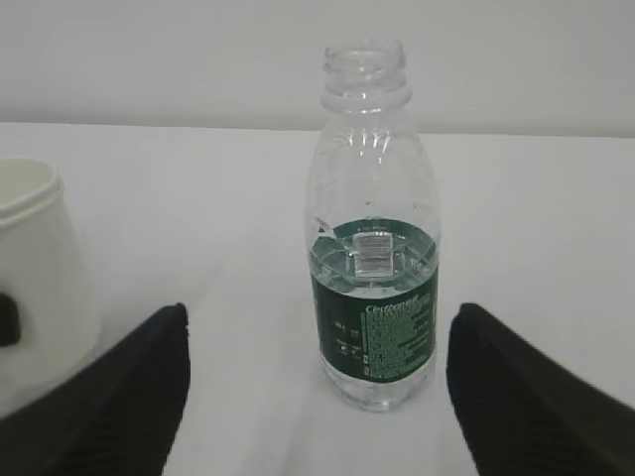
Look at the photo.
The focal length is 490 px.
quick q: the spot at column 575, row 90 farther from cam than the spot at column 547, row 297? Answer: Yes.
Which one is farther, camera-wise: the spot at column 270, row 281 or the spot at column 514, row 158? Answer: The spot at column 514, row 158.
How far does the spot at column 15, row 66 lie from the point of view of this shot? Answer: ~0.547 m.
I want to know how far the spot at column 571, row 179 is from the camera. Answer: ~0.401 m.
what is distance of the spot at column 267, row 215 to the camera Answer: ~0.396 m.
